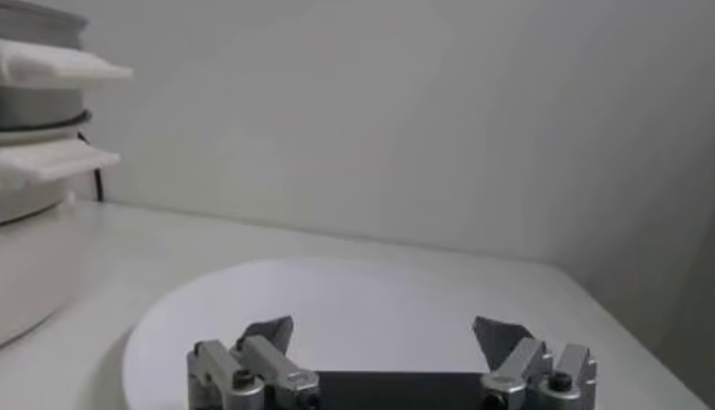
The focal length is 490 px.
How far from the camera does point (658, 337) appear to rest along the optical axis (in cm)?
68.7

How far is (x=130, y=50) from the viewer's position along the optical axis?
59.9 centimetres

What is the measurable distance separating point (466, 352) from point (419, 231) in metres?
0.28

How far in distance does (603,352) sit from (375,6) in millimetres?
441

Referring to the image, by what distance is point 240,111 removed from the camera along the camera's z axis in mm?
613

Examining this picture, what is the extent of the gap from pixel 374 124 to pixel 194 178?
0.806ft

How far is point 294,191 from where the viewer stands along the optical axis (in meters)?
0.64

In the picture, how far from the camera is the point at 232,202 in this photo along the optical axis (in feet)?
2.12

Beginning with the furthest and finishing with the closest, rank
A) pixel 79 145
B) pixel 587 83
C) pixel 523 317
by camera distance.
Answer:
pixel 587 83
pixel 523 317
pixel 79 145

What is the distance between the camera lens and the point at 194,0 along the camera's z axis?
0.58m

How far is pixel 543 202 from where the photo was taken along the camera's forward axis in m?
0.64

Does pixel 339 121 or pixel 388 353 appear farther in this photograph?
pixel 339 121

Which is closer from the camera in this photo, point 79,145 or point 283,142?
point 79,145

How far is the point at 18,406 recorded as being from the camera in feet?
0.88

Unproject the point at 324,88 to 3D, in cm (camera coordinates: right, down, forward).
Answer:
(-4.1, -14.4, 60.2)

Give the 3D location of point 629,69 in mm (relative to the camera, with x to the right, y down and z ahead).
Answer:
(330, -164, 584)

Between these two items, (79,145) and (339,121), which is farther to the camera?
(339,121)

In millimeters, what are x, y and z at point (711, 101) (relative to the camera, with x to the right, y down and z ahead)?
(437, -128, 592)

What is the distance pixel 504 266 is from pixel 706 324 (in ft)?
1.06

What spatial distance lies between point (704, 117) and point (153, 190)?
711 millimetres

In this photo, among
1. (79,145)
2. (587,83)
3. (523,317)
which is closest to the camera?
(79,145)

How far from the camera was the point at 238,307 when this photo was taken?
38.4 cm

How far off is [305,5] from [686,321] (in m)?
0.68
